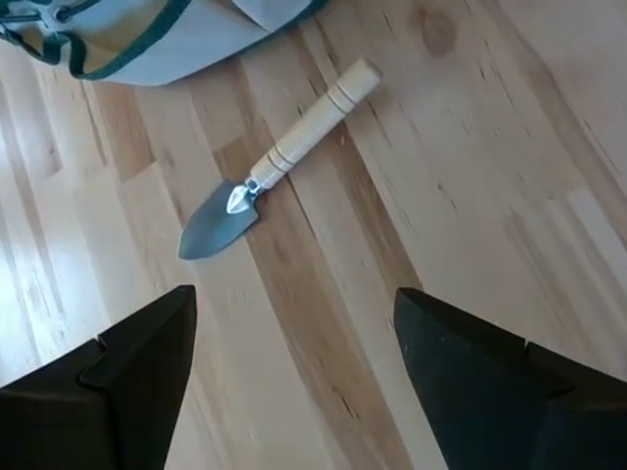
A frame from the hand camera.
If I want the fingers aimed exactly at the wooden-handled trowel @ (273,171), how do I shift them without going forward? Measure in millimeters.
Left: 0 millimetres, then up: 6 millimetres.

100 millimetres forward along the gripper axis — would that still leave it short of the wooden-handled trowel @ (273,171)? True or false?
True.

